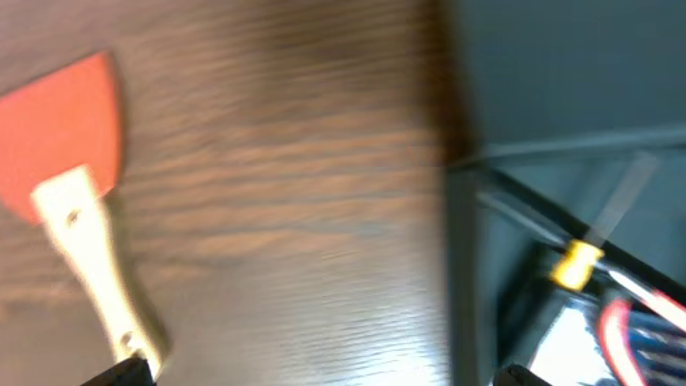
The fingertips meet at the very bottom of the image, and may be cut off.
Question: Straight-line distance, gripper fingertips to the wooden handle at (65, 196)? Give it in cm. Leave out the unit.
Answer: 21.2

